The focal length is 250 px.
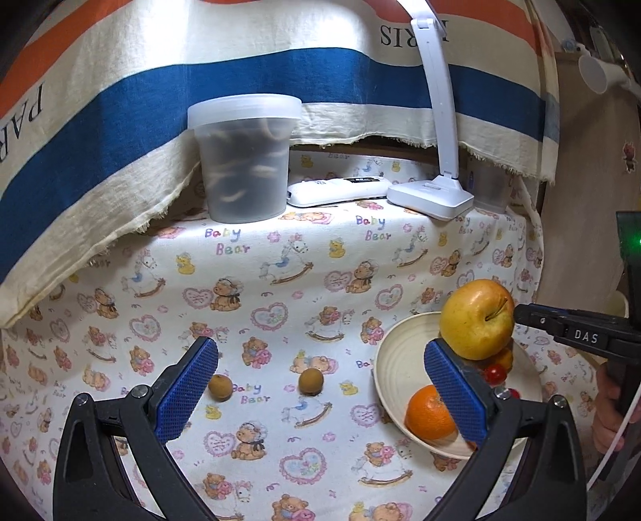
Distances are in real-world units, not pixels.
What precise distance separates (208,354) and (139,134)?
0.506 feet

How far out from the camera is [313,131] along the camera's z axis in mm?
230

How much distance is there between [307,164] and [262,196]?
127 millimetres

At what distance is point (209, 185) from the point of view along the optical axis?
0.632ft

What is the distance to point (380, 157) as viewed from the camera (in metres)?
0.312

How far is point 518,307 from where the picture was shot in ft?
0.575

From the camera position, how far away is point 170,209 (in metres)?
0.223

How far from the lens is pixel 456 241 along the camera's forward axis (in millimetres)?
268

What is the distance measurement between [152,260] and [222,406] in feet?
0.482

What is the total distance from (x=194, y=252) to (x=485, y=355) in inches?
11.68

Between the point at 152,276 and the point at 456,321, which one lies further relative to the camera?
the point at 456,321

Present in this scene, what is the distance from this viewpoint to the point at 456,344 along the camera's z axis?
0.725 ft

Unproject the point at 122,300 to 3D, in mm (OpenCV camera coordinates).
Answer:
(-187, 31, 178)

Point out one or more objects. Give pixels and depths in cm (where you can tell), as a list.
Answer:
- big yellow-red apple [477,318]: 20.7 cm
- white remote [337,190]: 25.7 cm
- cream bowl [396,360]: 24.3 cm
- lidded translucent tub [244,160]: 18.0 cm
- clear cup [487,188]

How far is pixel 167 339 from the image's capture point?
0.210 metres

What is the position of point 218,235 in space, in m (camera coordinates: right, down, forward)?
(-0.082, -0.027, 0.189)

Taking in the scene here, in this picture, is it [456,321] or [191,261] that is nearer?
[191,261]
